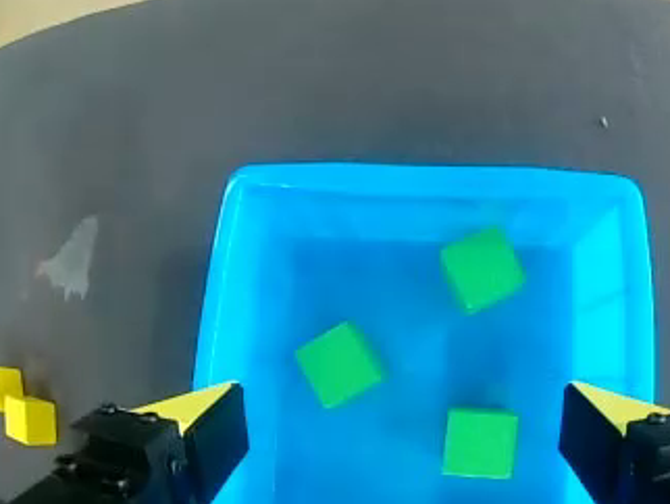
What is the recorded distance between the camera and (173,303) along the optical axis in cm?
25.6

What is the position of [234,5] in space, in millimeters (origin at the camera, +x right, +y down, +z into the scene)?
(-92, -200, 318)

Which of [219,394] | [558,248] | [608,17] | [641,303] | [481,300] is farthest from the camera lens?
[608,17]

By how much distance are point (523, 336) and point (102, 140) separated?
1.086 ft

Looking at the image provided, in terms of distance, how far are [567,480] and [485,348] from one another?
0.083 metres

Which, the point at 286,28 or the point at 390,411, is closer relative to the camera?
the point at 390,411

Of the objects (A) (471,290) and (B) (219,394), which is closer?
(B) (219,394)

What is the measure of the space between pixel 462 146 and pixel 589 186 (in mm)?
101

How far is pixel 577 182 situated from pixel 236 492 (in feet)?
0.663

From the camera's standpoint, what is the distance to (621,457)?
0.223 feet

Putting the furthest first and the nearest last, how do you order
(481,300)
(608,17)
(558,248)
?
1. (608,17)
2. (558,248)
3. (481,300)

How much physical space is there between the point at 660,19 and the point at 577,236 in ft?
0.681

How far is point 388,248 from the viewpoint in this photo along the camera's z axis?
0.228 m

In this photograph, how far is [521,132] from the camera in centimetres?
22.9

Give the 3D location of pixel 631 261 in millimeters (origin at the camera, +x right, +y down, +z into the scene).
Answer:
(109, 4, 138)

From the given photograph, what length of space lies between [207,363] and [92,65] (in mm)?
345

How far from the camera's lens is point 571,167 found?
0.710 ft

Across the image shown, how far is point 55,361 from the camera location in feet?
0.895

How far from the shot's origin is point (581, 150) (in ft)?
0.712

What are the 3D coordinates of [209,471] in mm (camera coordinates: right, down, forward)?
(-30, 49, 88)

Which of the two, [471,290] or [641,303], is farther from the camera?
[471,290]

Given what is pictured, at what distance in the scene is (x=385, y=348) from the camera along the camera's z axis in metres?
0.216

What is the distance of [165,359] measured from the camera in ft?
0.814
